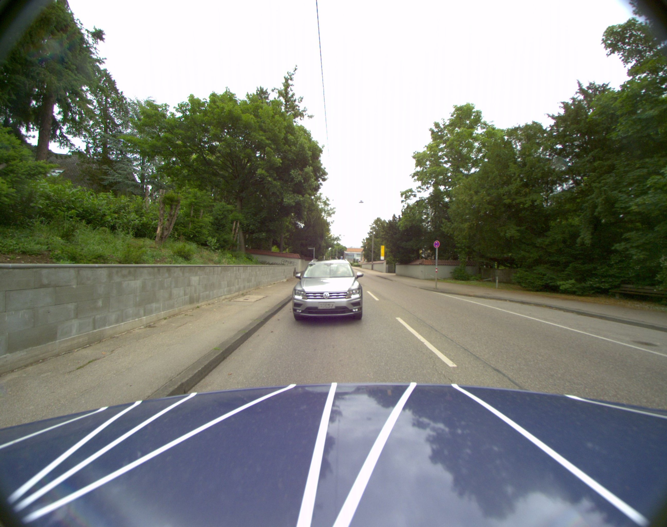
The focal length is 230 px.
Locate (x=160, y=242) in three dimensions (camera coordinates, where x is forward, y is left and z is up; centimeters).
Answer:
(885, 657, 91)

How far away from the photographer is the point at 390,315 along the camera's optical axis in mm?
7080

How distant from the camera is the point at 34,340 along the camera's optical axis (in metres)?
3.05

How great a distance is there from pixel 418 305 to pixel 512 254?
11068 mm

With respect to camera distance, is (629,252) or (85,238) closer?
(85,238)

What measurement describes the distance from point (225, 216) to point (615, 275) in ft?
63.7

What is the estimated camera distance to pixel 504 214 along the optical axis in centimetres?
1598

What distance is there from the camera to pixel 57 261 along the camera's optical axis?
4.82 meters

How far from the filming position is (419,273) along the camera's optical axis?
23.7 m

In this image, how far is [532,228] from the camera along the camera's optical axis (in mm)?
13745

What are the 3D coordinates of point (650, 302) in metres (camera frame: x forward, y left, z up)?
(9.76, -13.17, -1.51)

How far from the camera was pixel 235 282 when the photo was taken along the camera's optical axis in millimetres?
9174

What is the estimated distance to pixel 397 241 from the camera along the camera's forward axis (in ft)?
87.0

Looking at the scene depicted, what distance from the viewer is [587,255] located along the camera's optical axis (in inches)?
455

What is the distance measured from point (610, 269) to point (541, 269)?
2.53 meters

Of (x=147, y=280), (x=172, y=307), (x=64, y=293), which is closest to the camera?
(x=64, y=293)

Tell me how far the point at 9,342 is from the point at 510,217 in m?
18.6

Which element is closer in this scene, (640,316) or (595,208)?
(640,316)

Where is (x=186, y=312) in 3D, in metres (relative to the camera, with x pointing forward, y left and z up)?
(6.16, 3.90, -1.22)

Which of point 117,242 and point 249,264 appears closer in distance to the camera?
point 117,242

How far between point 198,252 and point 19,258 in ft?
21.5

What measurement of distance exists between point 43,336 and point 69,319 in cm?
35

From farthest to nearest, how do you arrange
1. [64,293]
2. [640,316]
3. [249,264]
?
1. [249,264]
2. [640,316]
3. [64,293]
